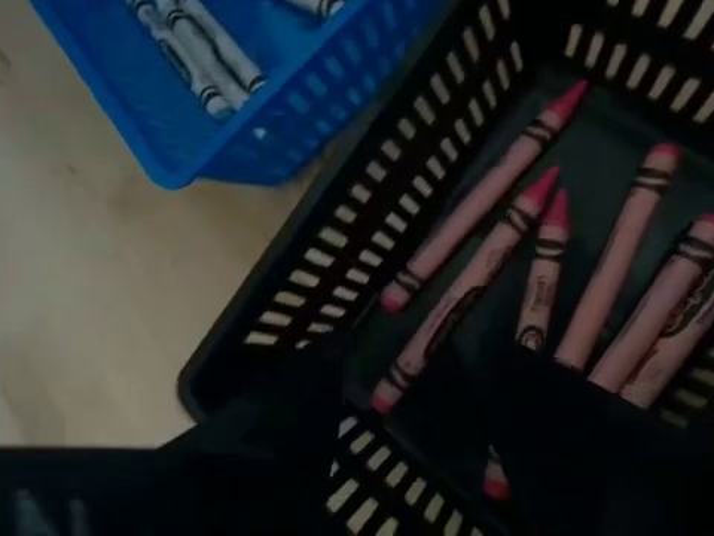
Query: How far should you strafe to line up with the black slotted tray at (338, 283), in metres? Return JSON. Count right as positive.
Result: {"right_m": -0.020}
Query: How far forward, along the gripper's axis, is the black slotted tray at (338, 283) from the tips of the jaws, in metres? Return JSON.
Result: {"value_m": 0.036}
